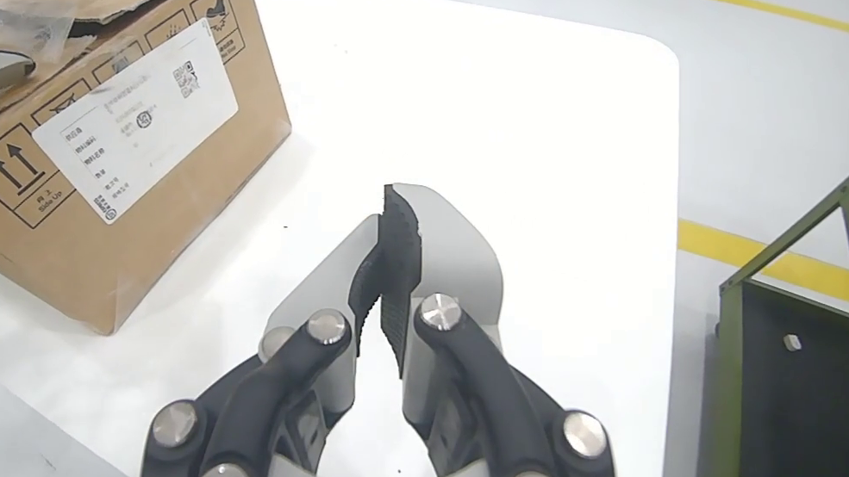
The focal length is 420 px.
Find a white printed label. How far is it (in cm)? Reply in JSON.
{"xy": [126, 133], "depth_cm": 25.2}
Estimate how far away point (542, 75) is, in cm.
44.4
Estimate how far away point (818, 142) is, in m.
1.22
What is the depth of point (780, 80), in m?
1.40
